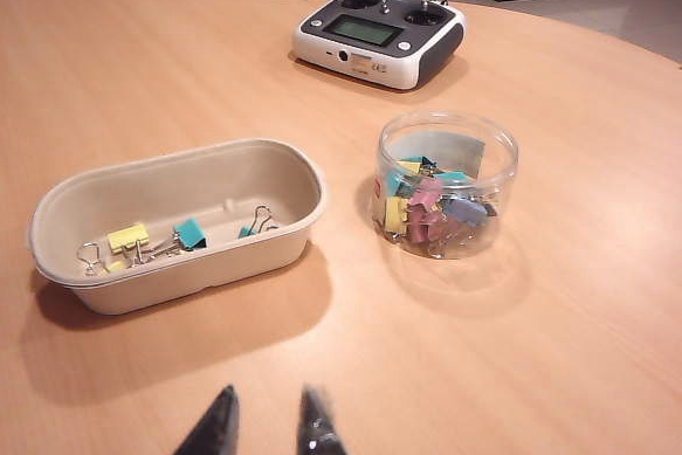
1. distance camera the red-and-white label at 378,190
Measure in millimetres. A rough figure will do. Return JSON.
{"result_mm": 389}
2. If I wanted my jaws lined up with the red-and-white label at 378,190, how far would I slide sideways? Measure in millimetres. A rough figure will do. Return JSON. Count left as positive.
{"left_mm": -50}
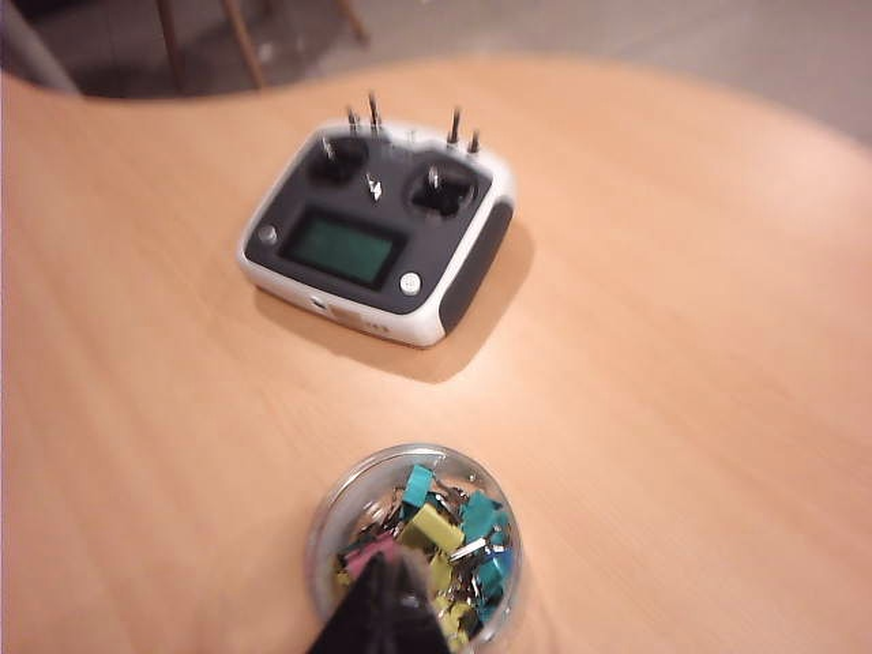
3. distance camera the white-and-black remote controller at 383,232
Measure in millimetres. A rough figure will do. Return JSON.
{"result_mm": 408}
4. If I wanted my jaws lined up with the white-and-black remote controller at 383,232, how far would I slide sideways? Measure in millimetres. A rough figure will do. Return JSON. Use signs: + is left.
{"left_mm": 38}
